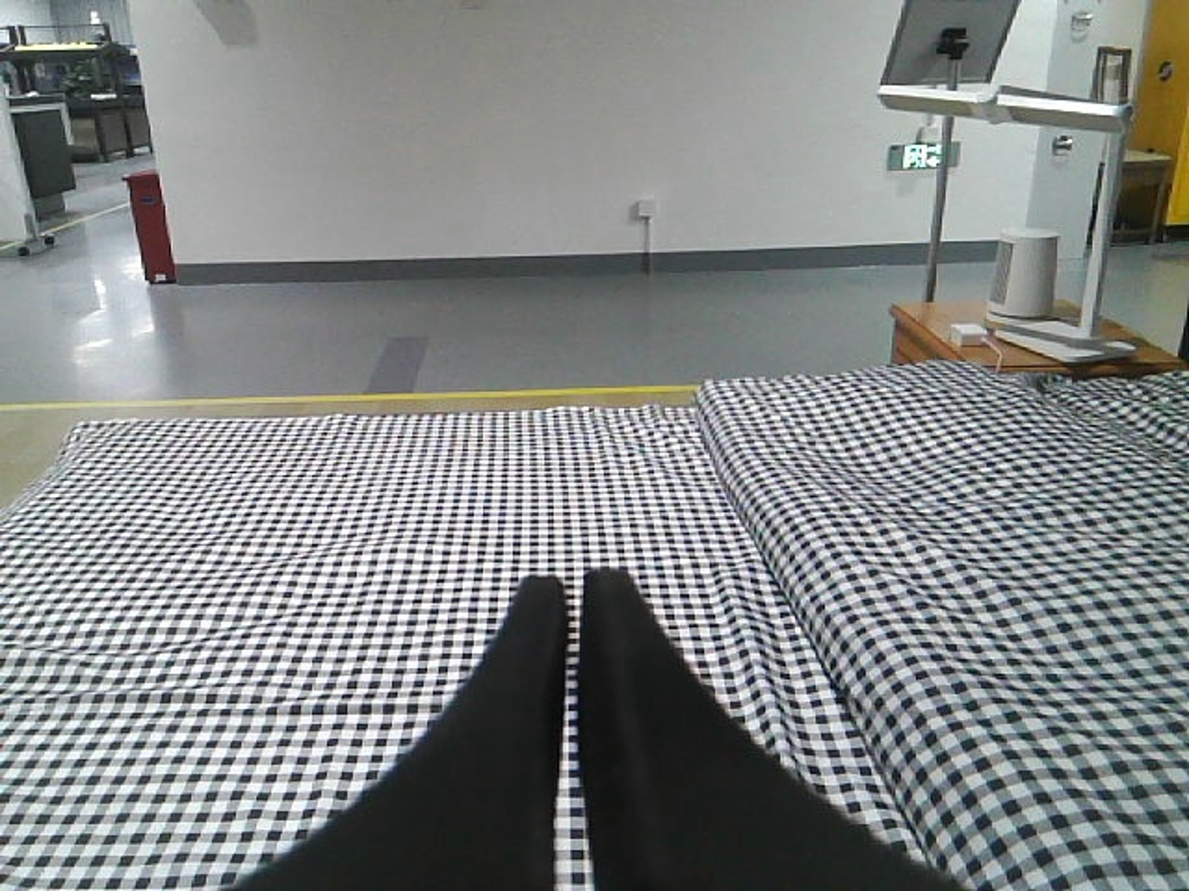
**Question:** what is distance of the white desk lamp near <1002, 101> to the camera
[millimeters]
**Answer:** The white desk lamp near <1002, 101> sits about 1528 mm away.

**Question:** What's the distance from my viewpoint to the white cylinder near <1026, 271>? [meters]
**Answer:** 1.887 m or so.

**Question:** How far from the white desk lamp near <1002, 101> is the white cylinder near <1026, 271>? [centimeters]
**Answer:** roughly 47.7 cm

